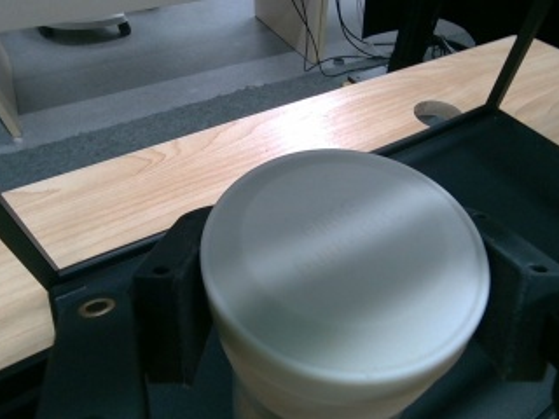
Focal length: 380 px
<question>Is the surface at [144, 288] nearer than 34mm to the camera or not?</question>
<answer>No</answer>
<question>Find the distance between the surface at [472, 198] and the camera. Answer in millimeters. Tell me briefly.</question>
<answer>It's 304mm away.</answer>
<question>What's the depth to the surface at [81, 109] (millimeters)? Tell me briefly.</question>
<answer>It's 1537mm away.</answer>
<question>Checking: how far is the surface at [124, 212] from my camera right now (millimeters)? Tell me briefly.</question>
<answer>That's 308mm.</answer>
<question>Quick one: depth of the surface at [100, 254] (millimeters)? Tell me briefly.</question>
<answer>Depth: 264mm.</answer>
